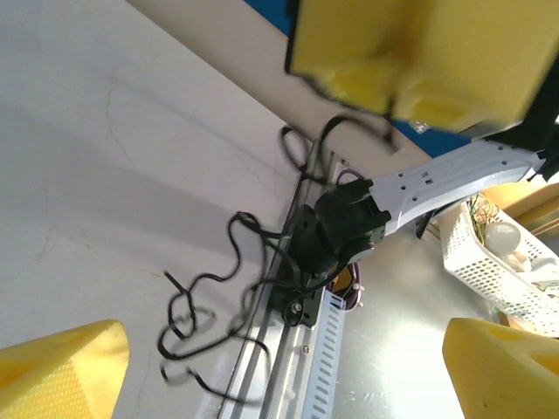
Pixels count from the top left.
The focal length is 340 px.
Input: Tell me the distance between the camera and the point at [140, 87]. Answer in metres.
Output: Maybe 0.51 metres.
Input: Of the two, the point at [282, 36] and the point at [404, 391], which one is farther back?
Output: My answer is the point at [282, 36].
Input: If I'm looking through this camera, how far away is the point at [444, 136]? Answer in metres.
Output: Estimated at 0.66 metres.
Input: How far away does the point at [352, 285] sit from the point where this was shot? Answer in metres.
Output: The depth is 0.53 metres.
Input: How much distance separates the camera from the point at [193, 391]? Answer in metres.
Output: Looks like 0.32 metres.
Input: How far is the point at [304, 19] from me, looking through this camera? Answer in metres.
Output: The point at [304, 19] sits about 0.07 metres away.
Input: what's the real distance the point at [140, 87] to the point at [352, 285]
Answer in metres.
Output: That's roughly 0.44 metres.
